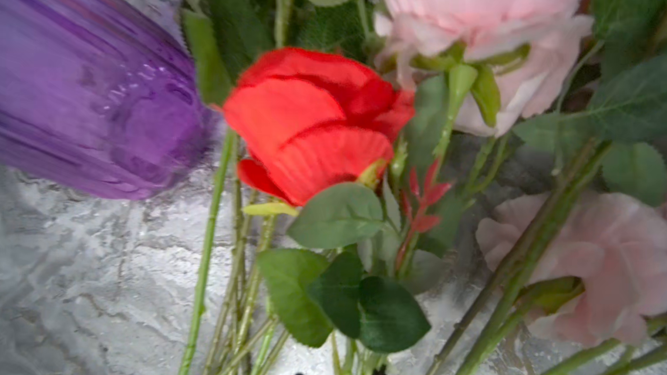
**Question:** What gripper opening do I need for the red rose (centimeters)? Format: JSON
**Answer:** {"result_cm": 5.4}

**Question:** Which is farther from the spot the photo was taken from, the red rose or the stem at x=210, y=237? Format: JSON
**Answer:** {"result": "stem"}

